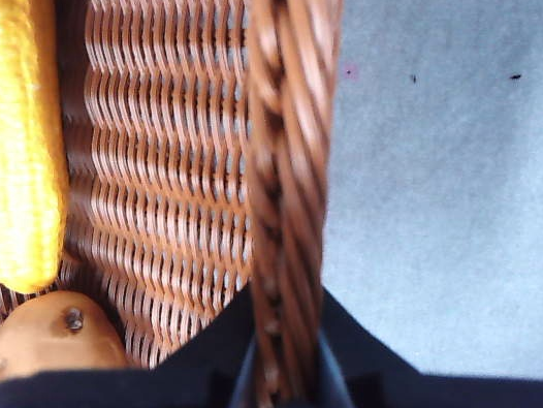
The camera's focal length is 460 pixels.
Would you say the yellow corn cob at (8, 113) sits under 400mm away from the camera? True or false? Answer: true
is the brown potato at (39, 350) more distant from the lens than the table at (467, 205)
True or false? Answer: false
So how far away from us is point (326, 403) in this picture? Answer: 82mm
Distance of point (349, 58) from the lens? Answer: 271mm
